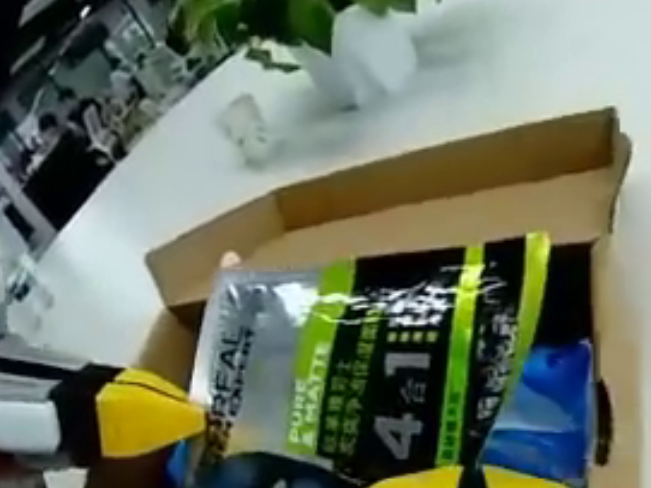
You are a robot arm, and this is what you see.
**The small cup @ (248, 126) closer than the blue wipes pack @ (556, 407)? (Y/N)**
N.

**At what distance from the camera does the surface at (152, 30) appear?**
The depth of the surface at (152, 30) is 557.4 centimetres.

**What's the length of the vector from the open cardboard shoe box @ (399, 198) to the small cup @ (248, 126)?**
The estimated distance from the small cup @ (248, 126) to the open cardboard shoe box @ (399, 198) is 38.1 centimetres.

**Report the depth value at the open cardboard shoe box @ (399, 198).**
Looking through the camera, the open cardboard shoe box @ (399, 198) is about 38.7 centimetres away.

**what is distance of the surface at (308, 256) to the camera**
Along the camera's viewing axis, the surface at (308, 256) is 36.8 centimetres out.

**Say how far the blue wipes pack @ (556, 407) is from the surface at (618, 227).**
The direct distance between the blue wipes pack @ (556, 407) and the surface at (618, 227) works out to 15.9 centimetres.

